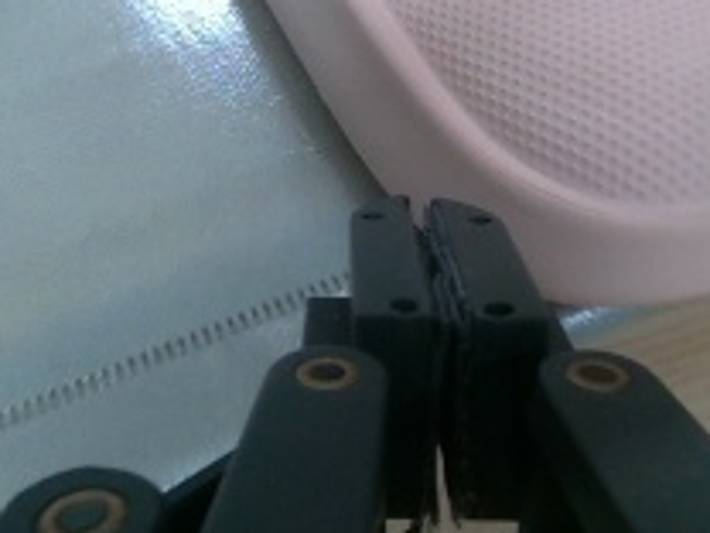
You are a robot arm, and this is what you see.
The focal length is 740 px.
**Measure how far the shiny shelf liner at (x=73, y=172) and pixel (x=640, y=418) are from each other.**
12.1 centimetres

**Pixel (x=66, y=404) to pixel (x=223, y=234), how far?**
4.1 centimetres

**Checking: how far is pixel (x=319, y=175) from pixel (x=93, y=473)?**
9.2 centimetres

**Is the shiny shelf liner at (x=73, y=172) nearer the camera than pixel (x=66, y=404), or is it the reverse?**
pixel (x=66, y=404)

